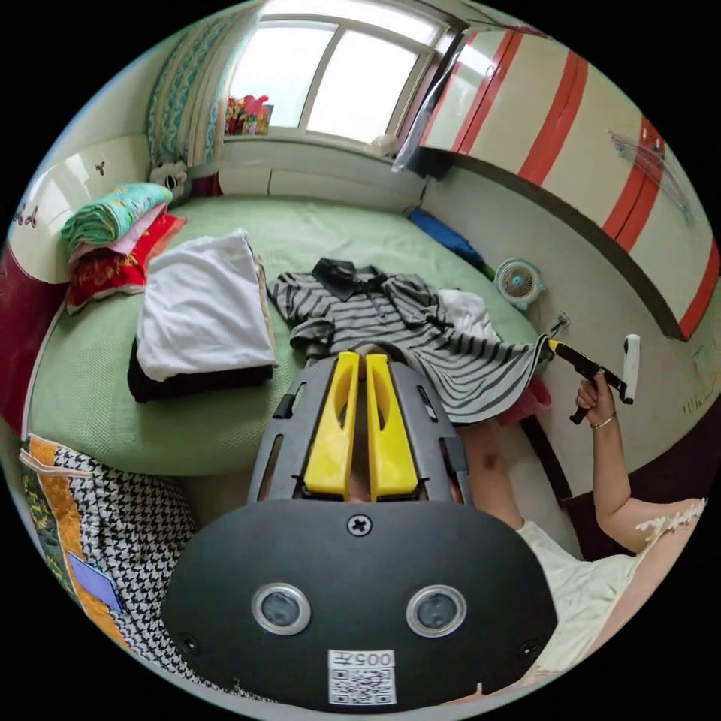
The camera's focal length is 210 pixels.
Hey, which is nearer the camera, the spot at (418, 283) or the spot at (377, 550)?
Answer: spot at (377, 550)
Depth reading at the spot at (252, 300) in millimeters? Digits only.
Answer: 360
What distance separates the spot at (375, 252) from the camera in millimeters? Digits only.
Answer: 846
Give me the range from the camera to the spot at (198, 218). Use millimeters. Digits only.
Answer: 702
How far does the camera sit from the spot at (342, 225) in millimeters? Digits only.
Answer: 976
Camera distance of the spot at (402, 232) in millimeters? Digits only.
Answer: 1178
